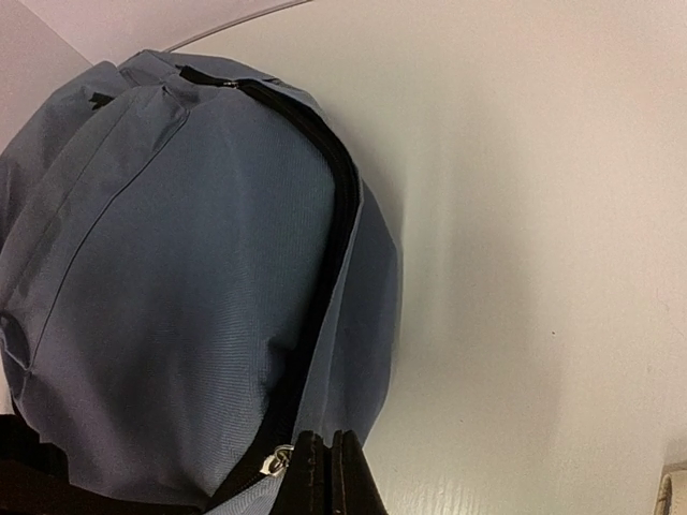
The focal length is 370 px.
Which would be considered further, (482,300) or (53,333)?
(482,300)

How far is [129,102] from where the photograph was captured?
0.210 meters

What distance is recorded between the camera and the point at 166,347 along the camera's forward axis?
0.510 ft

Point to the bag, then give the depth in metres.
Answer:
(183,268), 0.169 metres

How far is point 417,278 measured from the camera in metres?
0.228

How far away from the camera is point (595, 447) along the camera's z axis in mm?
152

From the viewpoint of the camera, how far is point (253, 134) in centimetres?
19.3

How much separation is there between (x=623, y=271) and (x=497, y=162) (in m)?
0.112

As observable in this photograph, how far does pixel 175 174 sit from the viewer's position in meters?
0.191

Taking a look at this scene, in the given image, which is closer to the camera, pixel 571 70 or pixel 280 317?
pixel 280 317

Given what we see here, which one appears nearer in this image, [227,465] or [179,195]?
[227,465]

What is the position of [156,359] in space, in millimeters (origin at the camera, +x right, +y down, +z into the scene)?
(-84, 47, 154)

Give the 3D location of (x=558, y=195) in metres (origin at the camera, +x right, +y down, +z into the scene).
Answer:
(0.145, -0.041, 0.209)

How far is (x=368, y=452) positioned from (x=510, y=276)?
5.35 inches

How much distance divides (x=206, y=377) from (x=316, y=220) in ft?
0.288

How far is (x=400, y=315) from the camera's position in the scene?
0.734 feet

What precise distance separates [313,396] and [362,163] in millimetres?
188

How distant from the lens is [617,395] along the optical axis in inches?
6.19
